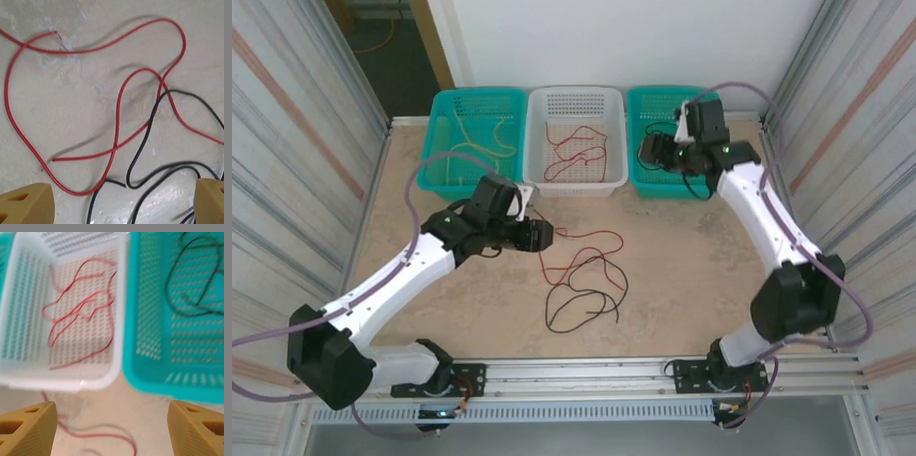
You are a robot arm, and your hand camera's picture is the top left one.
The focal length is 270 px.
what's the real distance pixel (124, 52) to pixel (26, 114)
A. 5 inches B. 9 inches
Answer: A.
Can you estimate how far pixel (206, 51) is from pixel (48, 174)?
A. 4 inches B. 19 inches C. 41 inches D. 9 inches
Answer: D.
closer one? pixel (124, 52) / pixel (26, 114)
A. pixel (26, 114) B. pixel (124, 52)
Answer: A.
